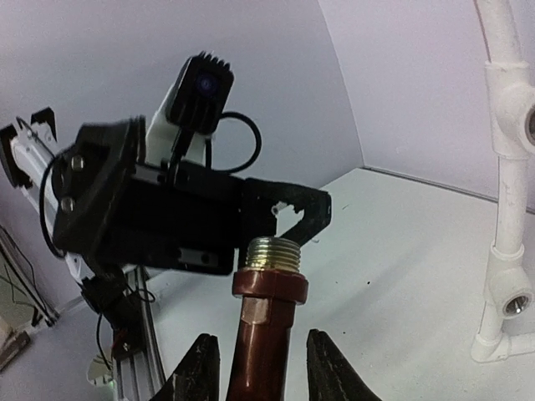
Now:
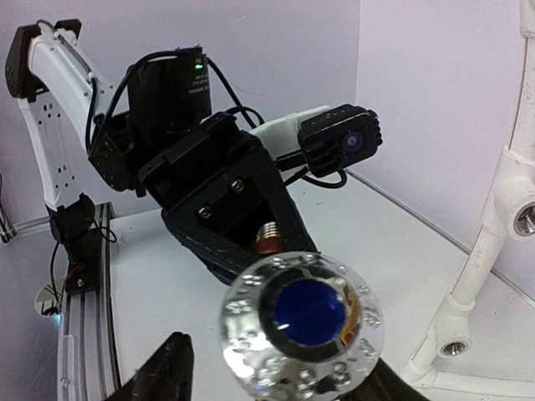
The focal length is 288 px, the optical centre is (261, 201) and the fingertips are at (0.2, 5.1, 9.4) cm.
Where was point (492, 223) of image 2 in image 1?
[507, 148]
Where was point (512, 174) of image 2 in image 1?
[503, 85]
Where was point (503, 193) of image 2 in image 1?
[503, 108]
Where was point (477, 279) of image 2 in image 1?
[515, 218]
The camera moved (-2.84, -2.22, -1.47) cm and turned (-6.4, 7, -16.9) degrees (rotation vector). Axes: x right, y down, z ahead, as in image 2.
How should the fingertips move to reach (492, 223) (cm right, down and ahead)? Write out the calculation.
In image 1: (507, 148)
Lens distortion: noticeable, but triangulation still works here
With the camera's turn undone = (507, 148) rotated by (6.4, -7, 16.9) degrees = (463, 185)
Parallax in y = 185 - 223 = -38 px
Pixels from centre = 185 - 201 = -16 px
Depth = (focal length * move down - pixels from centre * move ahead) / parallax = (288 * (-2.22) - (-16) * (-1.47)) / (-38) = (-639.36 - 23.52) / (-38) = -662.88 / (-38) = 17.4 cm
Right of the camera ~ 18.0 cm
Down from the camera ~ 1.7 cm
From the fingertips = (right, down, depth) - fingertips = (18.0, 1.7, 17.4) - (0.2, 5.1, 9.4) = (17.8, -3.4, 8.0) cm
Between the fingers? no
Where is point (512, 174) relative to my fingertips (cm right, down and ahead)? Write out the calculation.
In image 1: (503, 85)
Lens distortion: noticeable, but triangulation still works here
With the camera's turn undone = (503, 85) rotated by (6.4, -7, 16.9) degrees = (481, 127)
Parallax in y = 127 - 174 = -47 px
Pixels from centre = 127 - 201 = -74 px
Depth = (focal length * move down - pixels from centre * move ahead) / parallax = (288 * (-2.22) - (-74) * (-1.47)) / (-47) = (-639.36 - 108.78) / (-47) = -748.14 / (-47) = 15.9 cm
Right of the camera ~ 18.8 cm
Down from the camera ~ -2.0 cm
From the fingertips = (right, down, depth) - fingertips = (18.8, -2.0, 15.9) - (0.2, 5.1, 9.4) = (18.6, -7.1, 6.5) cm
Between the fingers? no
